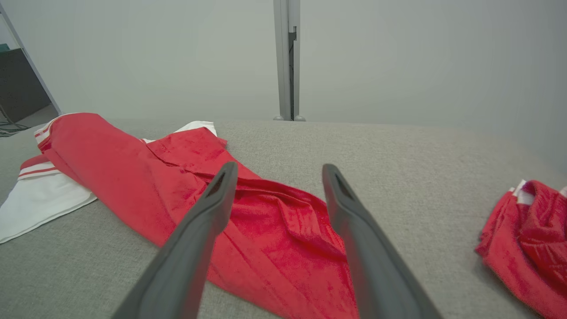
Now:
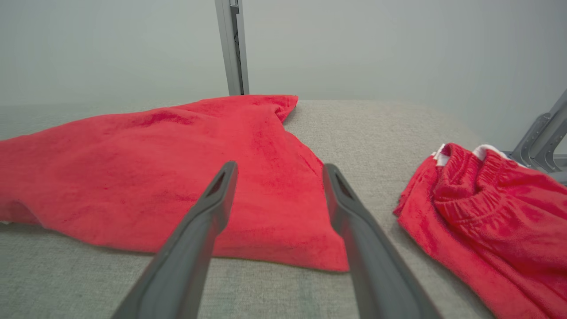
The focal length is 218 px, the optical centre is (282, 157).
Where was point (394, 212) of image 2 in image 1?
[476, 250]
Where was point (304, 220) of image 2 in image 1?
hidden
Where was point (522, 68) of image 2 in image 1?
out of view
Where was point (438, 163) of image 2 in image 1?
[519, 200]
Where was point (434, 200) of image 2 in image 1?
[521, 241]
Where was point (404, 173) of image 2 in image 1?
[482, 208]
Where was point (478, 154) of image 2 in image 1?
[565, 194]
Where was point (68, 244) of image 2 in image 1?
hidden
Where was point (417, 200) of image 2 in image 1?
[503, 240]
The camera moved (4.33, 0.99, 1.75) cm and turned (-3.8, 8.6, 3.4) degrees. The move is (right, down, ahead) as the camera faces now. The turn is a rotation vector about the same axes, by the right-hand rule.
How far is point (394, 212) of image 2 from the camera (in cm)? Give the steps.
Match in image 1: (476, 250)
Lens distortion: too large to triangulate
Depth by eye: about 18.8 cm
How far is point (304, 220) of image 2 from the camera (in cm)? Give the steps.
Match in image 1: hidden, so can't triangulate
Depth by eye: about 17.2 cm
